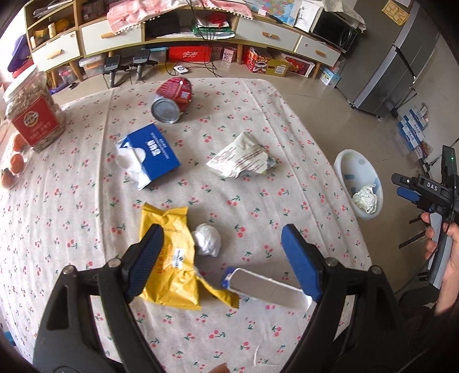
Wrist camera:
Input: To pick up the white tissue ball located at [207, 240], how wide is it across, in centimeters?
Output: 3.0
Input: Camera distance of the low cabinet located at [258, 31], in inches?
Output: 31.9
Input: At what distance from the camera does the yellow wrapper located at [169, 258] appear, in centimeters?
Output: 17.9
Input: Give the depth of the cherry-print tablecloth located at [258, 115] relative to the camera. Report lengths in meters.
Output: 0.326
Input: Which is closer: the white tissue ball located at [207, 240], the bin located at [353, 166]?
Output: white tissue ball
